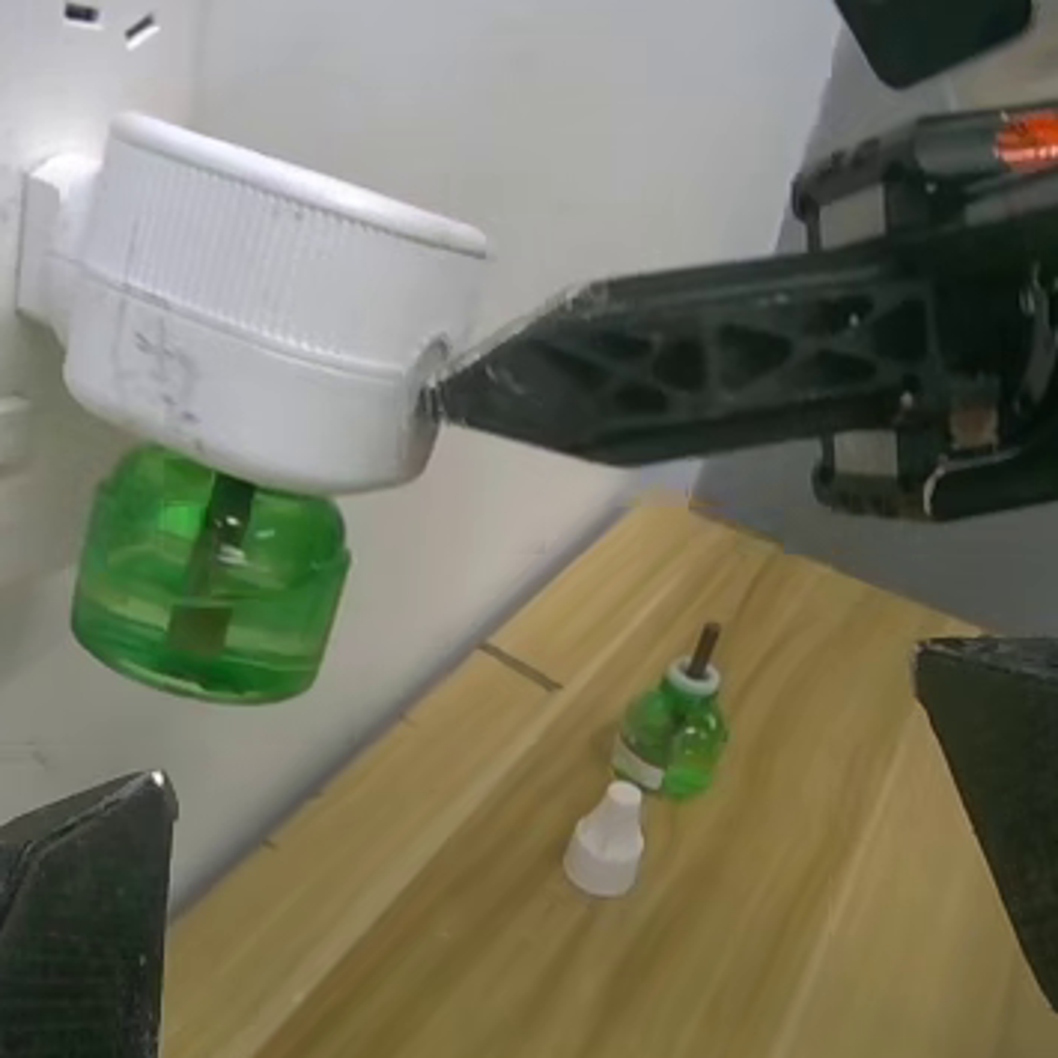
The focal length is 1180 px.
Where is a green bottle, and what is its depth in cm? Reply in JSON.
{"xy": [207, 591], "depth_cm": 17.3}
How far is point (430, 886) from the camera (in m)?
0.388
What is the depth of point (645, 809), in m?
0.454
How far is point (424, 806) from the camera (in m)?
0.420
